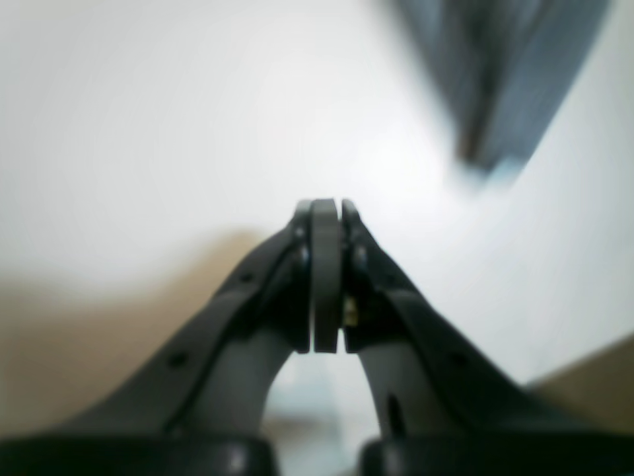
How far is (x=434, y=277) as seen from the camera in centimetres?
18.1

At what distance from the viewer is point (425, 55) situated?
0.172 m

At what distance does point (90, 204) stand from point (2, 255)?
0.045 meters

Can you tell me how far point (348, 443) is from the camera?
186 millimetres

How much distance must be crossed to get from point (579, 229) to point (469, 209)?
6.0cm

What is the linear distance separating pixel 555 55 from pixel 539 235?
86 mm

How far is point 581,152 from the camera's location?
0.180m

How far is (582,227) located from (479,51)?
0.103 metres

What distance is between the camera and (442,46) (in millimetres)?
169

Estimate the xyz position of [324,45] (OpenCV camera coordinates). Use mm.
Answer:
(4, -90, 169)

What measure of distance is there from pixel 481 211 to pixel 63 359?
212 millimetres

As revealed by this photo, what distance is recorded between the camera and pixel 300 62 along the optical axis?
0.551ft

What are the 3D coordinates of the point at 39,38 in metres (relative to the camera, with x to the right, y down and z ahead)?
(-0.120, -0.087, 0.157)

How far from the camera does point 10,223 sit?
161 millimetres

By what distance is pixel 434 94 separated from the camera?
17.3 centimetres

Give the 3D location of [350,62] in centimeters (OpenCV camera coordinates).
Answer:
(1.6, -8.3, 17.0)

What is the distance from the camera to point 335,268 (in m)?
0.096

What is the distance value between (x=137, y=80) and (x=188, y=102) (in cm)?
2.4
